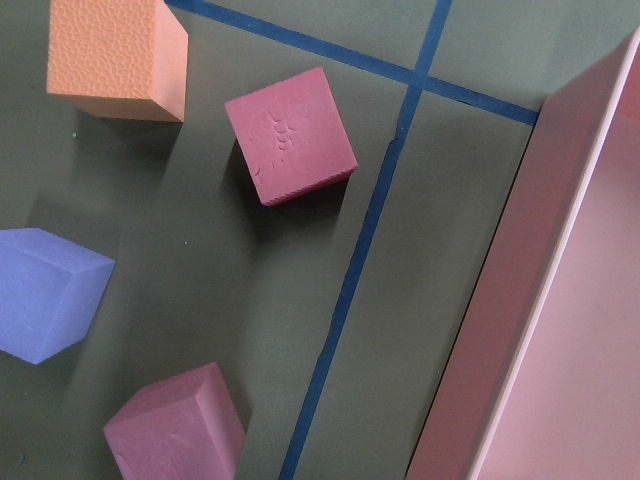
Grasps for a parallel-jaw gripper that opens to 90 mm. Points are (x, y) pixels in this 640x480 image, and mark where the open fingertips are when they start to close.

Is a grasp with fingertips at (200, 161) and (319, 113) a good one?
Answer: No

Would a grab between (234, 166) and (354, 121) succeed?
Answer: Yes

